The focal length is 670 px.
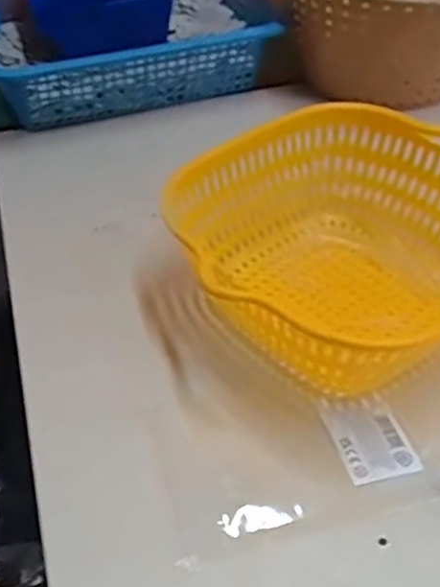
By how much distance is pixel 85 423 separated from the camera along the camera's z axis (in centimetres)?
40.4

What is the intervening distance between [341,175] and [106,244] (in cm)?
17.8

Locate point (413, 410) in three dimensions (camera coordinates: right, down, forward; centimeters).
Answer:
(11.3, 6.9, 39.5)

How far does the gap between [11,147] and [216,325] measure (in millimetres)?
286

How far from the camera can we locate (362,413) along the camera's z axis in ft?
1.289

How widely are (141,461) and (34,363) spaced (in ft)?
0.304

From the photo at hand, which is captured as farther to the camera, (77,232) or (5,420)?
(5,420)

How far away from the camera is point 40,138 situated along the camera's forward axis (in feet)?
2.017

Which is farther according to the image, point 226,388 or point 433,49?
point 433,49

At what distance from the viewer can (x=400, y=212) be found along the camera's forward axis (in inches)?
19.16

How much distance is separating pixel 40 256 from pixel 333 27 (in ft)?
1.066

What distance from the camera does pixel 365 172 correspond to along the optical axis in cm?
49.8

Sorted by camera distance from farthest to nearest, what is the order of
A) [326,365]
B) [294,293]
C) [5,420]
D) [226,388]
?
[5,420]
[294,293]
[226,388]
[326,365]

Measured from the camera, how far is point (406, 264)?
470mm

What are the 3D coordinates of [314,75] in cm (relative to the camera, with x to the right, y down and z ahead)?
(9.0, -20.8, 66.7)

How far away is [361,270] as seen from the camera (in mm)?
474

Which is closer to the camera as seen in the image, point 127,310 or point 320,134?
point 127,310

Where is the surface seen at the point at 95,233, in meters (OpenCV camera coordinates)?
(-0.092, -0.044, 0.494)

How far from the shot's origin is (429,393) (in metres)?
0.403

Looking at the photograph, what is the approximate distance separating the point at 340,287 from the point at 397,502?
162 mm

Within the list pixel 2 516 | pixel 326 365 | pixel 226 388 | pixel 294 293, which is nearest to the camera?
pixel 326 365

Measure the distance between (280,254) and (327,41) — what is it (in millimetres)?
237

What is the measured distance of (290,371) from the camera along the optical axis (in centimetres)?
41.4
